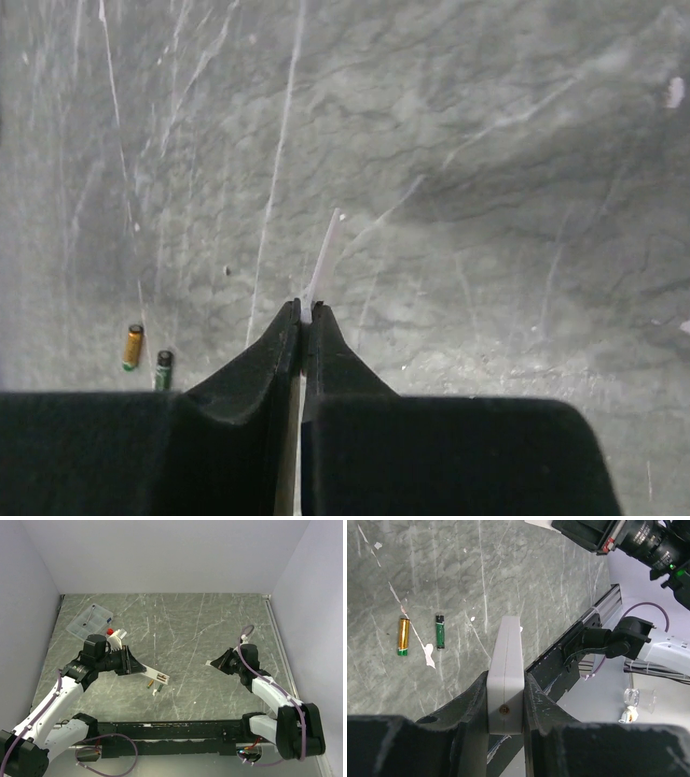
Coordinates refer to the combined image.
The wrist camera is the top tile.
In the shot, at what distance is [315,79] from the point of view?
0.216 metres

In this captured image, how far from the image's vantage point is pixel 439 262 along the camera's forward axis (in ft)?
0.618

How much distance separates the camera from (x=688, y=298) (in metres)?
0.139

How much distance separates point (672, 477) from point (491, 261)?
8.6 centimetres

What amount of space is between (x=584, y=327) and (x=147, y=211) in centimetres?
29.0

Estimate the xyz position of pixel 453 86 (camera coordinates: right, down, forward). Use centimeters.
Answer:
(4.0, -6.4, 17.5)

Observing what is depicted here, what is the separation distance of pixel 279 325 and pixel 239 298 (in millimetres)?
161

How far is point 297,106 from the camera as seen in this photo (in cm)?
22.5

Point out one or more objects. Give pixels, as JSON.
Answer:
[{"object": "cover", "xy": [324, 253]}]

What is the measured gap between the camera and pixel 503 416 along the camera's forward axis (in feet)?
0.107

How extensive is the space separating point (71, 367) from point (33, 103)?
273 millimetres

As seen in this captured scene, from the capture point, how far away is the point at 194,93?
0.908ft

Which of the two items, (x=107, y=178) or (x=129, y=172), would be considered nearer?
(x=129, y=172)

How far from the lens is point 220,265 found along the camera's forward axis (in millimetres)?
284

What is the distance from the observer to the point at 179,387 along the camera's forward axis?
338 millimetres

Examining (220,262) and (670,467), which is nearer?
(670,467)

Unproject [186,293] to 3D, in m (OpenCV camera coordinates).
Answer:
(-0.108, 0.024, 0.314)

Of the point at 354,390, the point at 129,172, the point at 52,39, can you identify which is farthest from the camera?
the point at 52,39
